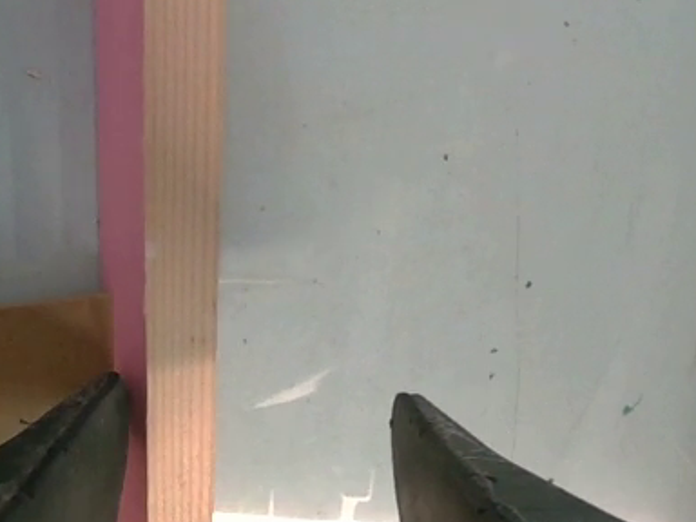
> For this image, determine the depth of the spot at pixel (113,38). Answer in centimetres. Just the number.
13.4
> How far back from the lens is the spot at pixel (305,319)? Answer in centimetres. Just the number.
18.8
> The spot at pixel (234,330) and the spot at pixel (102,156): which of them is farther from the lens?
spot at pixel (234,330)
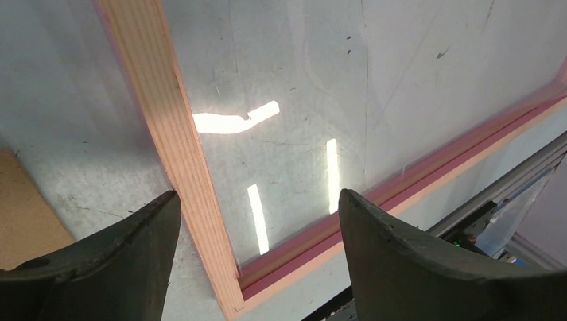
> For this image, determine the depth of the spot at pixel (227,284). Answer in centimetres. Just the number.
20.9
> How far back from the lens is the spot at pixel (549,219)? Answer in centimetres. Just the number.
68.5
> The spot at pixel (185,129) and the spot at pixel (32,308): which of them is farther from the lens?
spot at pixel (185,129)
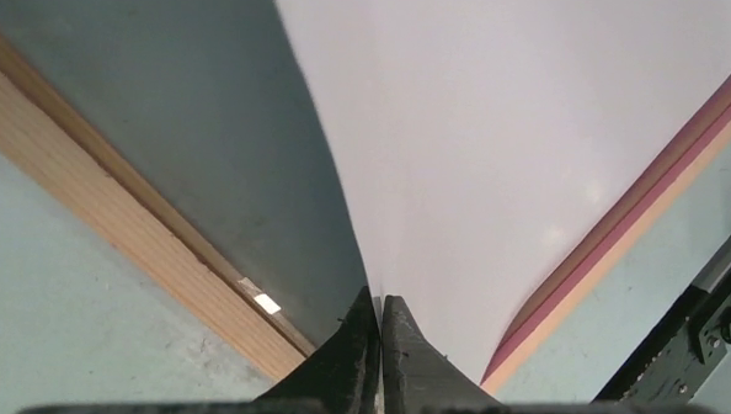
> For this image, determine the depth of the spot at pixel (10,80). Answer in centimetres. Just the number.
14.1
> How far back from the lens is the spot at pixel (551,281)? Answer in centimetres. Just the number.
30.8
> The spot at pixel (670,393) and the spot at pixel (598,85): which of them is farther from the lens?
spot at pixel (670,393)
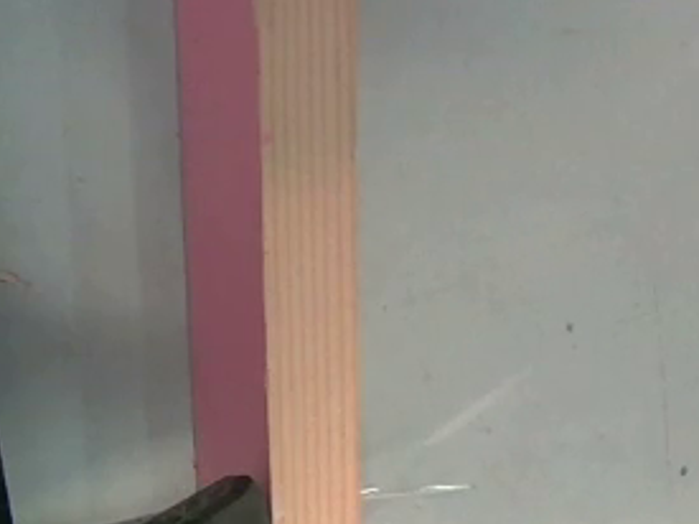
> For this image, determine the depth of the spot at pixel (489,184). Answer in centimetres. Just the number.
19.8
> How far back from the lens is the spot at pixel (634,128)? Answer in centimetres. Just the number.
22.0
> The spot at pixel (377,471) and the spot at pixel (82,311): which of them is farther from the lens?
spot at pixel (377,471)
